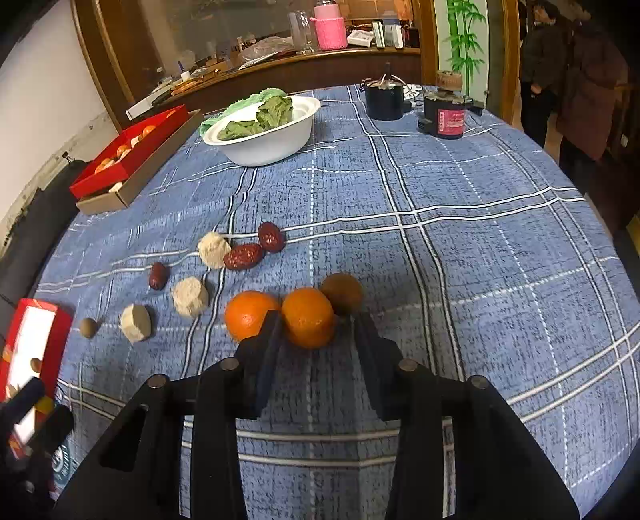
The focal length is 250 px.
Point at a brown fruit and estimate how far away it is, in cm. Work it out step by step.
Location: (270, 237)
Opposite edges: (258, 240), (282, 234)
Size in the image = √((282 - 258)² + (240 - 234)²) = 25 px
True size ≈ 1.9 cm
Depth = focal length × true size / size in the image = 250 × 1.9 / 25 = 19.0 cm
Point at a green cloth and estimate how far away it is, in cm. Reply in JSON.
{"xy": [256, 98], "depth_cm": 41.2}
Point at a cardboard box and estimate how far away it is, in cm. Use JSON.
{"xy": [121, 199], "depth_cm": 30.0}
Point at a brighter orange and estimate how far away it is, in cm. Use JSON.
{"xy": [245, 313], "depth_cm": 12.6}
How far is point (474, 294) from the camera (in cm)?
13.6
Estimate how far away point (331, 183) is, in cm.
23.0
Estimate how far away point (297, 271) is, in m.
0.17
